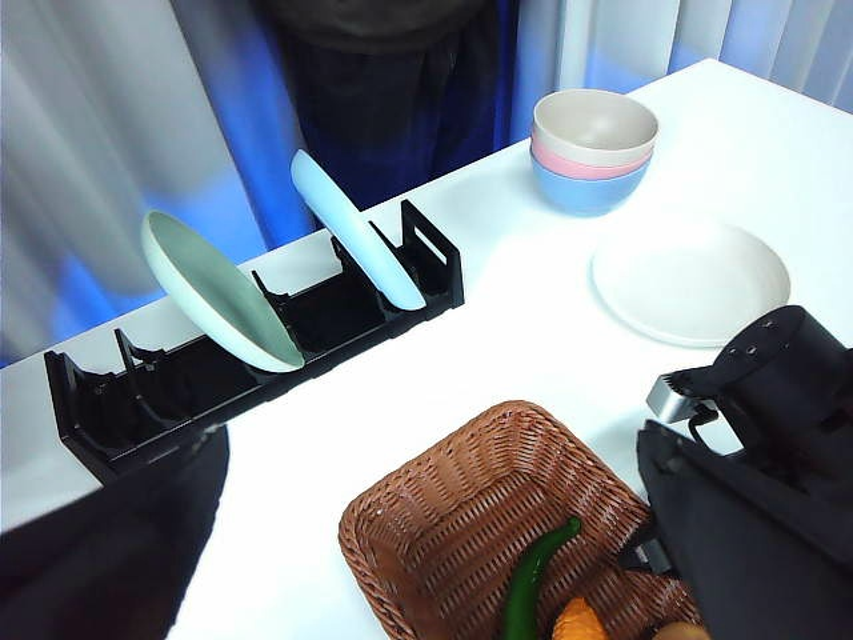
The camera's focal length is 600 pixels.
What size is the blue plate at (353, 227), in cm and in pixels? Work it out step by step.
Physical size ≈ 19.1 cm
Edges: (293, 160), (418, 309)
Size in the image = √((418 − 293)² + (309 − 160)²) = 194 px
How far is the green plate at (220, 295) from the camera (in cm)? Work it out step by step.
Physical size ≈ 18.5 cm
Edges: (141, 226), (299, 368)
Size in the image = √((299 − 141)² + (368 − 226)²) = 212 px
Distance from the camera = focal length × physical size / size in the image = 600 × 18.5 / 212 = 52.4 cm
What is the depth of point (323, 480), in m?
0.56
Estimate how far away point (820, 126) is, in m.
0.89
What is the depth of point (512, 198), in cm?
82.9
